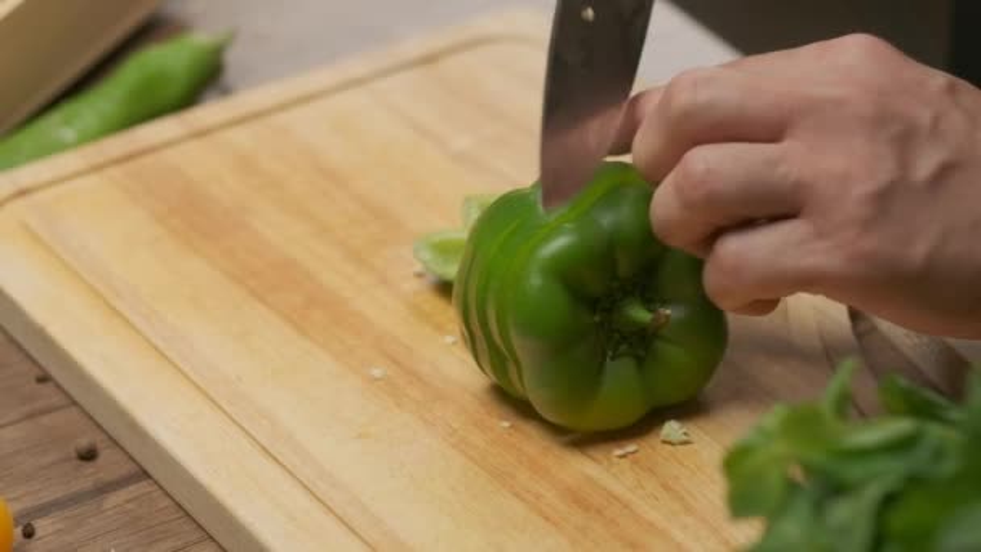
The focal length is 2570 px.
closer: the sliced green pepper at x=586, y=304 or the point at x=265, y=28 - The sliced green pepper at x=586, y=304
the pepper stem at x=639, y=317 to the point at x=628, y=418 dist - 3 centimetres
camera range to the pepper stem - 81 centimetres
